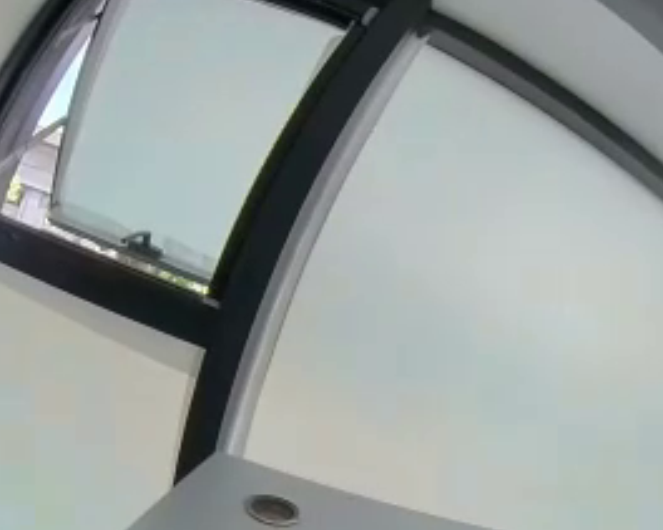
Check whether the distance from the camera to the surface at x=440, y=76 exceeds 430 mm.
yes
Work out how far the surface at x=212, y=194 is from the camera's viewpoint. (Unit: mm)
The depth is 1077 mm.
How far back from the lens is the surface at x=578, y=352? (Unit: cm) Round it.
It's roughly 84 cm from the lens.
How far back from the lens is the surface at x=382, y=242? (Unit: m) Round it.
Somewhere near 0.91 m.
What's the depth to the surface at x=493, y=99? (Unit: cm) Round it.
95 cm, roughly.
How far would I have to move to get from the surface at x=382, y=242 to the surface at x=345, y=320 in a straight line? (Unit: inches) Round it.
That's roughly 8 in.
